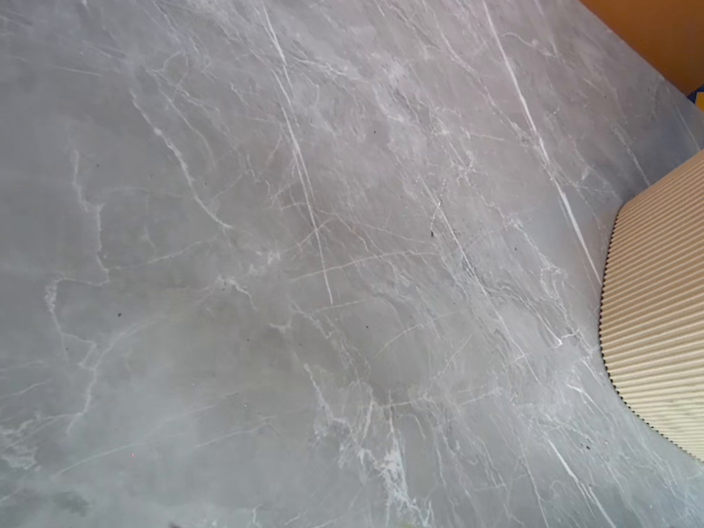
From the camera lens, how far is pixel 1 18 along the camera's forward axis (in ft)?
0.893

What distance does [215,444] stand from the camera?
0.770 feet

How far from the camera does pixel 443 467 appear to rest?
26.5cm

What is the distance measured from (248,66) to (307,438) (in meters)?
0.209

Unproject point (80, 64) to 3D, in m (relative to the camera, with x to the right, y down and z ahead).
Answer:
(-0.136, -0.095, 0.277)

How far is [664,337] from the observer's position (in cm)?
27.5

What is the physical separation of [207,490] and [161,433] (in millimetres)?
32

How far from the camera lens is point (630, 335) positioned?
302 millimetres

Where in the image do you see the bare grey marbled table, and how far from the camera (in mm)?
[204, 239], 267 mm

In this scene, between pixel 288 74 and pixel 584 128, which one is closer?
pixel 288 74

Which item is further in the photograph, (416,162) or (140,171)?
(416,162)

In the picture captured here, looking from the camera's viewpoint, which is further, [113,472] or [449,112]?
[449,112]

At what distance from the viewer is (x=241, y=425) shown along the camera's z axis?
0.241 m

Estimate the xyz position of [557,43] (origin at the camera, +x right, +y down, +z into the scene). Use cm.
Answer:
(19.7, -19.7, 44.0)

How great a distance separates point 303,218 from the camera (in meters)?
0.289

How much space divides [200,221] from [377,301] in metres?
0.104

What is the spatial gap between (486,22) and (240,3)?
20.8 centimetres

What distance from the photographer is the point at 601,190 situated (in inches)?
15.54
